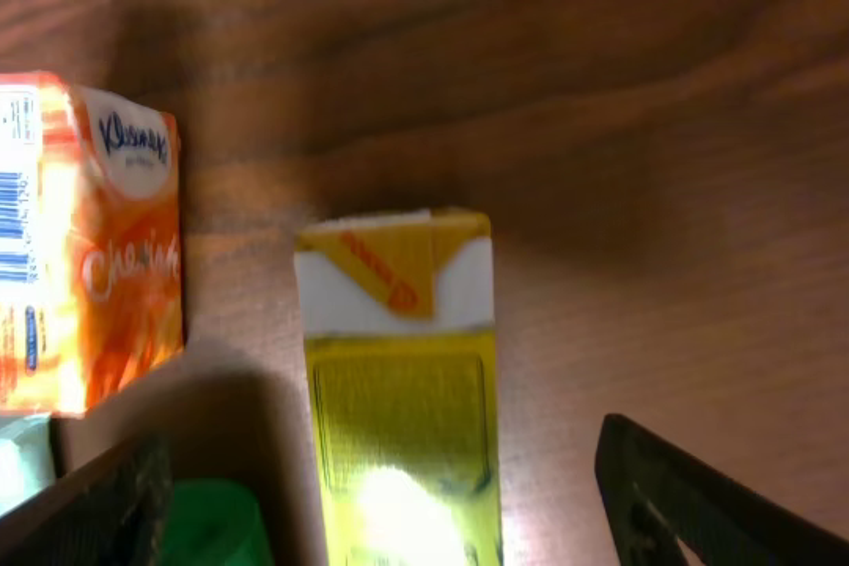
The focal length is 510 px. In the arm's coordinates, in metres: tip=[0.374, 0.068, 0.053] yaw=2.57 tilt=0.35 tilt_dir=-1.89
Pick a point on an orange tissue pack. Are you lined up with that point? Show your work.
Orange tissue pack: pixel (77, 236)
Going straight down, the gripper lands at: (373, 451)
Error right in the picture ≈ -0.065 m
Error up in the picture ≈ 0.042 m
Picture right, in the arm's axes = (cos(yaw), sin(yaw)) = (cos(2.57), sin(2.57)) = (-0.841, 0.541)
Picture up, in the arm's axes = (-sin(yaw), cos(yaw)) = (-0.541, -0.841)
Move = error right × picture right + error up × picture up = -0.065 × (-0.841, 0.541) + 0.042 × (-0.541, -0.841) = (0.032, -0.070) m
Target = tip + move = (0.374, 0.068) + (0.032, -0.070) = (0.406, -0.002) m
Length of the move = √(0.032² + (-0.070)²) = 0.077 m
Lined up (within 0.02 m)? 0.077 ≥ 0.02, so no
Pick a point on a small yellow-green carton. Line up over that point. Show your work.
Small yellow-green carton: pixel (400, 392)
Going straight down, the gripper lands at: (373, 451)
Error right in the picture ≈ 0.005 m
Error up in the picture ≈ 0.013 m
Picture right, in the arm's axes = (cos(yaw), sin(yaw)) = (cos(2.57), sin(2.57)) = (-0.841, 0.541)
Picture up, in the arm's axes = (-sin(yaw), cos(yaw)) = (-0.541, -0.841)
Move = error right × picture right + error up × picture up = 0.005 × (-0.841, 0.541) + 0.013 × (-0.541, -0.841) = (-0.011, -0.008) m
Target = tip + move = (0.374, 0.068) + (-0.011, -0.008) = (0.363, 0.060) m
Length of the move = √((-0.011)² + (-0.008)²) = 0.014 m
Already lined up (within 0.02 m)? 0.014 < 0.02, so yes
